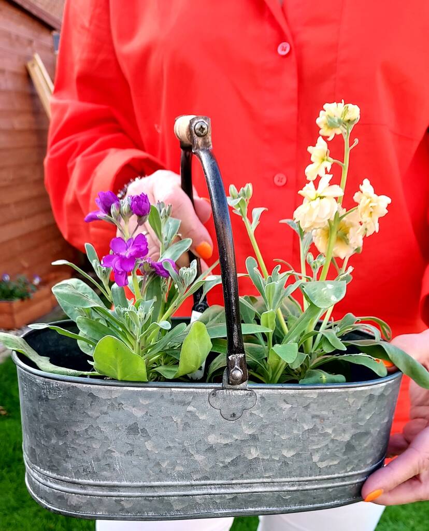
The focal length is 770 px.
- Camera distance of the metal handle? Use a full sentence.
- From where the picture was taken, the metal handle is about 57.7 centimetres away.
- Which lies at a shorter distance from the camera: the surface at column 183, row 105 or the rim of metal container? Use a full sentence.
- The nearer to the camera, of the surface at column 183, row 105 and the rim of metal container, is the rim of metal container.
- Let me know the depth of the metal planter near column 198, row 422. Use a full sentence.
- In camera coordinates, the metal planter near column 198, row 422 has a depth of 60.8 centimetres.
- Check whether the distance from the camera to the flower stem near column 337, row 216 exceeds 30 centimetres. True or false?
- True
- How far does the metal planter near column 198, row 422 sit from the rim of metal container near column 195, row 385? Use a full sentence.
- In the real scene, the rim of metal container near column 195, row 385 and the metal planter near column 198, row 422 are separated by 3.4 centimetres, point to point.
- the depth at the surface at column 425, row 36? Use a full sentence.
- The range from the camera to the surface at column 425, row 36 is 81.3 centimetres.
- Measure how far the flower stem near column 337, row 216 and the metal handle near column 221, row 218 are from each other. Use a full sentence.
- Taking depth into account, the flower stem near column 337, row 216 and the metal handle near column 221, row 218 are 13.9 centimetres apart.
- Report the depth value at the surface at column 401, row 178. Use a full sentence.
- Relative to the camera, the surface at column 401, row 178 sits at a depth of 87.8 centimetres.
